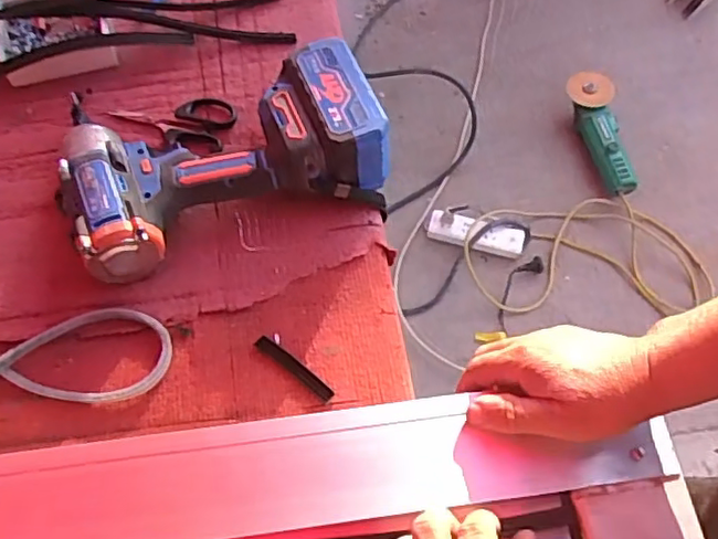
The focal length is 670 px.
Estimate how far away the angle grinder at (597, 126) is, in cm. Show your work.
Opposite edges: (585, 71), (616, 196)
Real size ≈ 27.4 cm
Size in the image = √((616 − 585)² + (196 − 71)²) = 129 px
Distance from the camera = focal length × real size ÷ size in the image = 670 × 27.4 ÷ 129 = 142.3 cm
